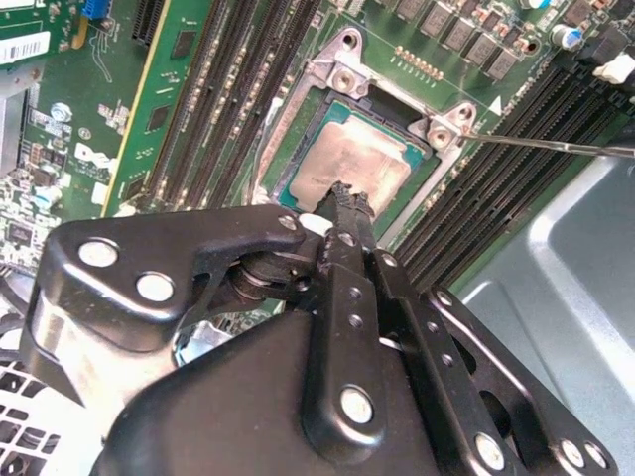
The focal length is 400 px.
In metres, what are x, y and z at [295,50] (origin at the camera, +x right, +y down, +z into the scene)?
(-0.008, -0.071, 0.150)

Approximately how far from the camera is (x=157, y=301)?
2.54 inches

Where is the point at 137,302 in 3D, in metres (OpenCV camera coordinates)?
(-0.028, 0.011, 0.062)

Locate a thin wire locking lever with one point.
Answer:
[556,144]

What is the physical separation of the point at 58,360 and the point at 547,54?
18.1 centimetres

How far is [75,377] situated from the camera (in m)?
0.06

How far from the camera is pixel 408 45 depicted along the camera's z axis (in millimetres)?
148

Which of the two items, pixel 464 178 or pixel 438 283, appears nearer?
pixel 464 178

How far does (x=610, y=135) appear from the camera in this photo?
0.17m

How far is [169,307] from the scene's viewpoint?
0.213 feet

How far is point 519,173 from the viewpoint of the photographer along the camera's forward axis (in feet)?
0.58

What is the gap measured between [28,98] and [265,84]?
0.331 ft

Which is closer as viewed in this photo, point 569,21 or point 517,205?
point 569,21

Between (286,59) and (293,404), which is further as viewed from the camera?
(286,59)

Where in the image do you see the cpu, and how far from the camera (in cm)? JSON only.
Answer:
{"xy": [359, 150], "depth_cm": 16.4}

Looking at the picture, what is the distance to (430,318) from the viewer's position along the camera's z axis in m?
0.10

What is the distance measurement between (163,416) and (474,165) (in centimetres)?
15.9

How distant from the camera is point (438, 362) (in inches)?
3.21

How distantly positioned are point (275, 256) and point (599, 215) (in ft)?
0.48
